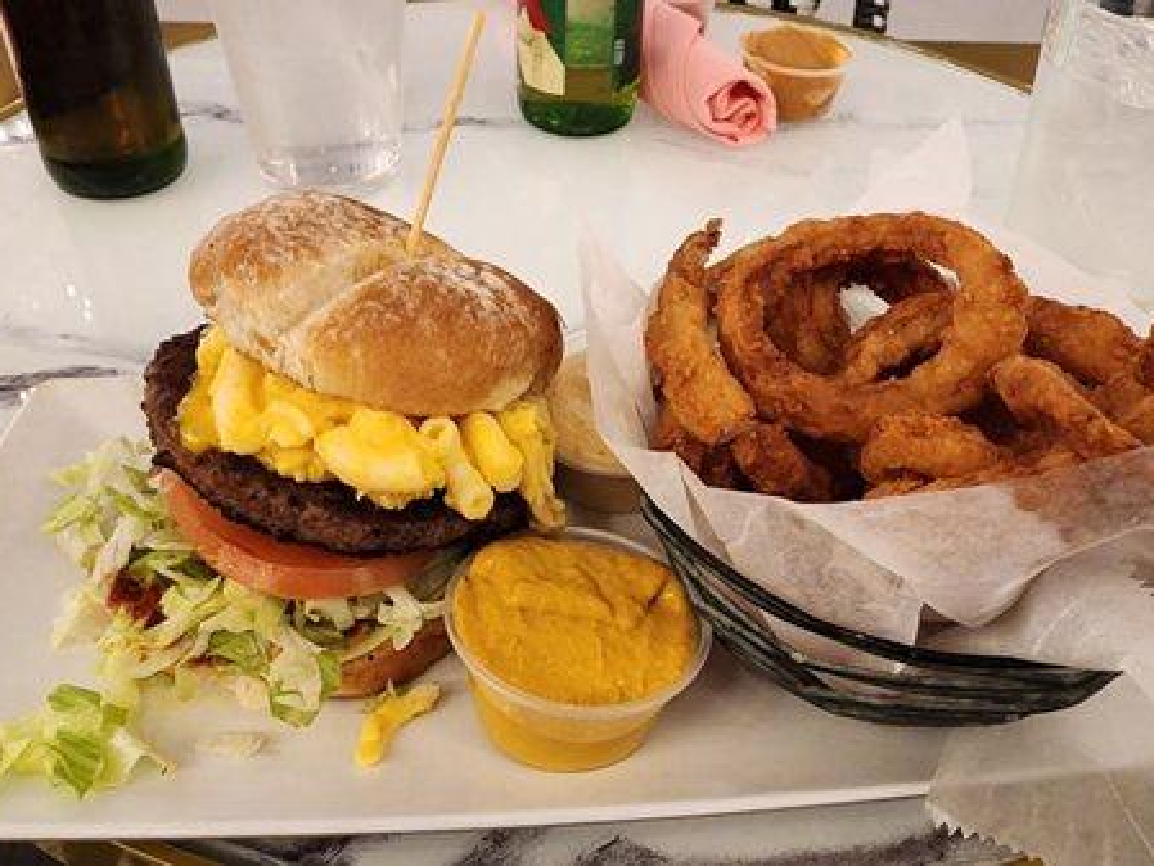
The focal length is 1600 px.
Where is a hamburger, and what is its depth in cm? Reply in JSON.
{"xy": [314, 456], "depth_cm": 46.6}
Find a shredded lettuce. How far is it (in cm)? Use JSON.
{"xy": [206, 605], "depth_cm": 48.0}
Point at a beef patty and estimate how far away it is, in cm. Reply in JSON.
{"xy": [301, 499], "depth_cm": 46.2}
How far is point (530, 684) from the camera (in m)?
0.435
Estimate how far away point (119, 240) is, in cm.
64.2
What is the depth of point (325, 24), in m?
0.634
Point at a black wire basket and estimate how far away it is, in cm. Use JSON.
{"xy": [857, 684], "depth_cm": 42.5}
